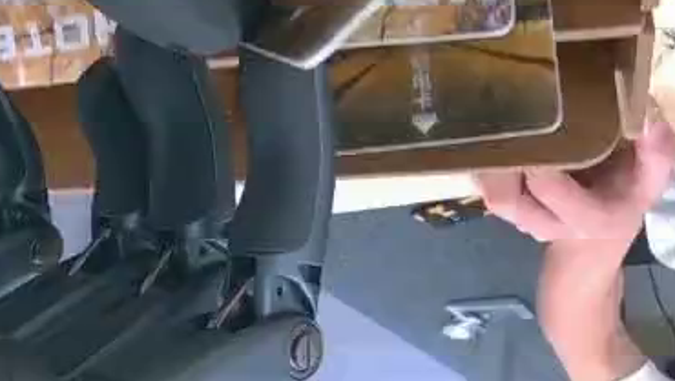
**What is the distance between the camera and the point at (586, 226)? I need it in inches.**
17.6 inches.

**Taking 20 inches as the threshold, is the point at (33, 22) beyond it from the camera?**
No.

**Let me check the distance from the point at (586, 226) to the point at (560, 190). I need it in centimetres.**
3.5 centimetres.

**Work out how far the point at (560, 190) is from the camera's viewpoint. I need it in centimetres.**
42.7 centimetres.

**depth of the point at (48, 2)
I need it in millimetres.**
183 millimetres.

